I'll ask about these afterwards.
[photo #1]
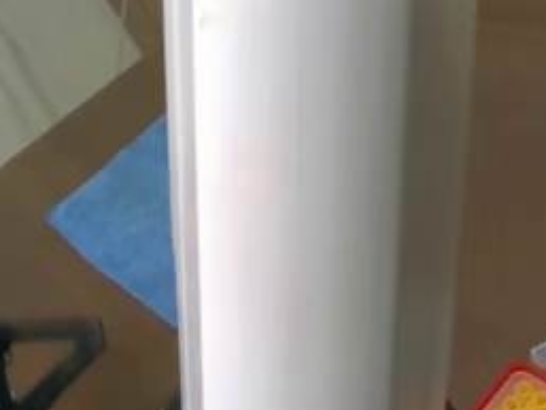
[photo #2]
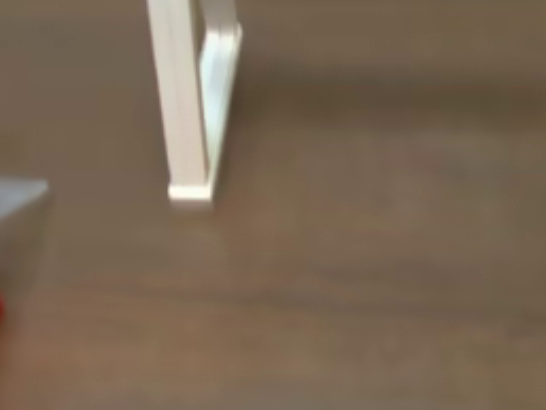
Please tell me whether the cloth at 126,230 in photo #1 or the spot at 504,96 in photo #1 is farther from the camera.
the cloth at 126,230 in photo #1
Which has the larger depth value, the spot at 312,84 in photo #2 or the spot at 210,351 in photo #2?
the spot at 312,84 in photo #2
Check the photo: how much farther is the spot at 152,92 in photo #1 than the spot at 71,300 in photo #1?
25.0 cm
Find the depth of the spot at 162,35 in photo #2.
35.2 cm
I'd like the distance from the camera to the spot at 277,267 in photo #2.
38.4 cm
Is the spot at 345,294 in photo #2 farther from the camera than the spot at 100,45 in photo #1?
no
